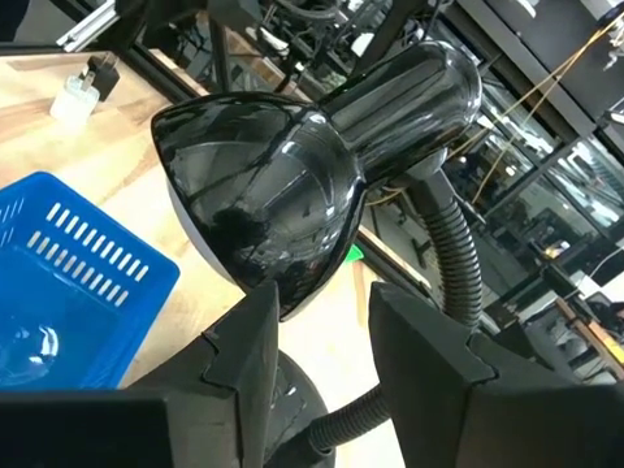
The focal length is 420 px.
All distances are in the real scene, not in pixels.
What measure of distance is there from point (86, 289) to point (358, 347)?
33.6 centimetres

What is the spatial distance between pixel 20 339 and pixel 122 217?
0.168 metres

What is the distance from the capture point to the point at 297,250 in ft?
0.670

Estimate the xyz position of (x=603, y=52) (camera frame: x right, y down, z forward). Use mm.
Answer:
(2544, -1583, 3763)

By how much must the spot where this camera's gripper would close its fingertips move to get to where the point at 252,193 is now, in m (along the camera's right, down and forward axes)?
(-0.033, -0.036, 0.083)

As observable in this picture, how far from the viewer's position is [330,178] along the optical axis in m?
0.206

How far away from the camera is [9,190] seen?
23.6cm

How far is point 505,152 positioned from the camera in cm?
444.6

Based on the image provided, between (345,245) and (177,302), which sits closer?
(345,245)

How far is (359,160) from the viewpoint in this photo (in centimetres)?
21.4

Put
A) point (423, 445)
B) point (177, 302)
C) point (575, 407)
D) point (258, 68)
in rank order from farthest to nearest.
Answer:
point (258, 68) → point (177, 302) → point (423, 445) → point (575, 407)

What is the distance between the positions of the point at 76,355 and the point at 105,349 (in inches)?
0.80

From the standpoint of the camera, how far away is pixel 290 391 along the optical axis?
1.090ft

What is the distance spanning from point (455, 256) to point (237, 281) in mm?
120

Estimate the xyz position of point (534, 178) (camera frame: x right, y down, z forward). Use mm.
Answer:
(2298, -571, 4454)

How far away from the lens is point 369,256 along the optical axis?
0.769m

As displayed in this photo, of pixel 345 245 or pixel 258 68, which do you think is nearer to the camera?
pixel 345 245

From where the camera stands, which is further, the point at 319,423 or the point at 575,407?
the point at 319,423

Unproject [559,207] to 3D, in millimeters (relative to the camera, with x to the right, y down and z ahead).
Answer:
(2575, -278, 4501)

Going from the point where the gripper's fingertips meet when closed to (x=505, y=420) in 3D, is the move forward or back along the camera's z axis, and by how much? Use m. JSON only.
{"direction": "back", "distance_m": 0.053}

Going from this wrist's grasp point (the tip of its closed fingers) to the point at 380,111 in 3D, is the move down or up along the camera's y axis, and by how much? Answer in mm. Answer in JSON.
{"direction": "up", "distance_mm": 79}

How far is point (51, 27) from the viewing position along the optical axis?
57.2 centimetres

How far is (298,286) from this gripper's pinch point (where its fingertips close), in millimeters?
104

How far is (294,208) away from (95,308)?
179mm

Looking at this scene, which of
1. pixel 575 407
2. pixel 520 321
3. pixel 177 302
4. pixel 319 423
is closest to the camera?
pixel 575 407

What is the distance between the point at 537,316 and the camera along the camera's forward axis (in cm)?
366.6

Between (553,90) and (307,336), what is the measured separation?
434.2cm
